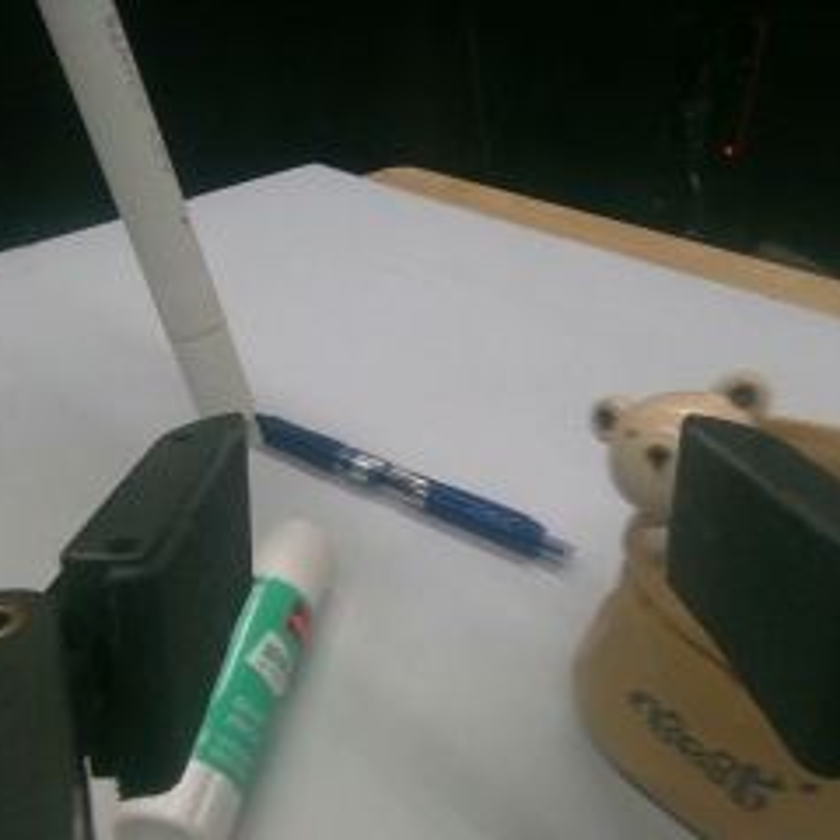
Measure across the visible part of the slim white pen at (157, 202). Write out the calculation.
True span ≈ 1.2 cm
Opposite edges: (124, 216), (179, 194)
Span in the image = sqrt((179 - 124)^2 + (216 - 194)^2) = 59 px
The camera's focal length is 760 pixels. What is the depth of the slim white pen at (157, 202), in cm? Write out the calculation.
Depth = focal length * true span / span in the image = 760 * 1.2 / 59 = 15.5 cm
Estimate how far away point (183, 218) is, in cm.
15.5
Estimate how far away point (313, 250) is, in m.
0.491
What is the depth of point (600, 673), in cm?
18.2
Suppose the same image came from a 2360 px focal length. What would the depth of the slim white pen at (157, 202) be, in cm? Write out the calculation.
Depth = focal length * true span / span in the image = 2360 * 1.2 / 59 = 48.0 cm
